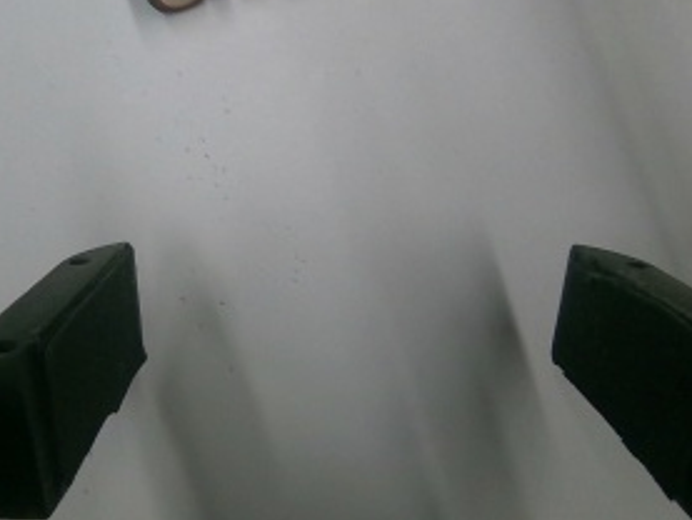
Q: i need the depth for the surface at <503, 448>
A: 11.5 cm
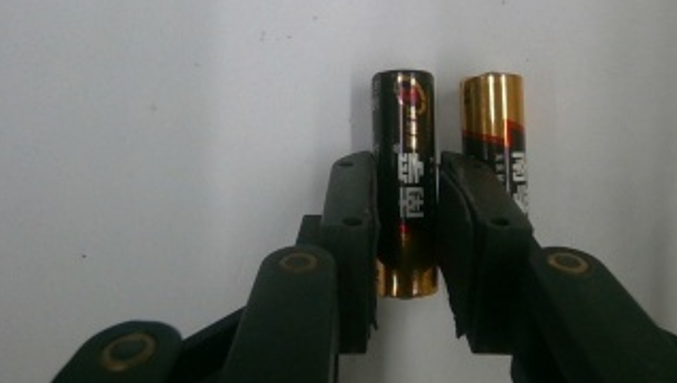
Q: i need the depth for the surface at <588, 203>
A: 11.3 cm
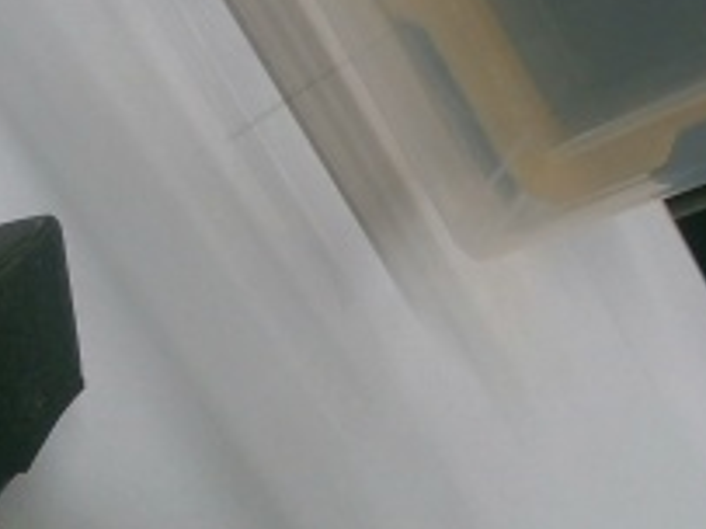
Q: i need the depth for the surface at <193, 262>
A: 13.6 cm
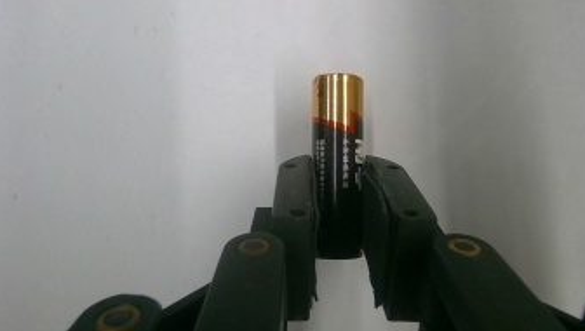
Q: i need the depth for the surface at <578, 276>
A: 12.6 cm
